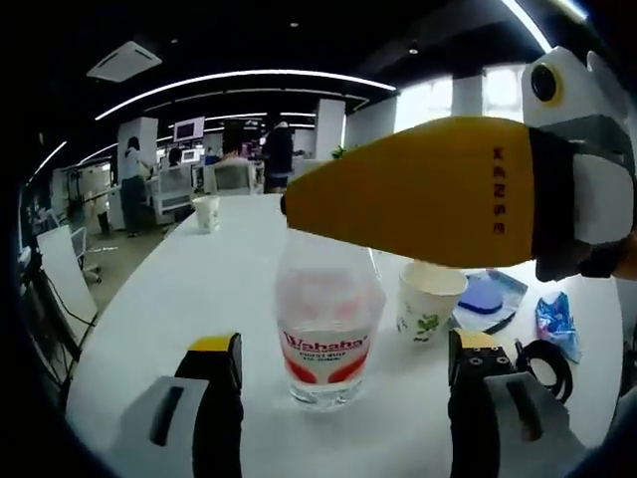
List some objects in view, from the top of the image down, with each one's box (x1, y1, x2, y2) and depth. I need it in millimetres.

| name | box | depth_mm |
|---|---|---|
| computer monitor | [173, 117, 205, 142] | 2163 |
| white office chair | [212, 164, 256, 195] | 1849 |
| white office chair | [155, 165, 193, 214] | 1881 |
| white paper cup | [192, 196, 219, 233] | 421 |
| clear plastic water bottle | [276, 229, 385, 410] | 84 |
| white paper cup | [397, 261, 467, 344] | 172 |
| clear bag with blue item | [453, 269, 528, 334] | 259 |

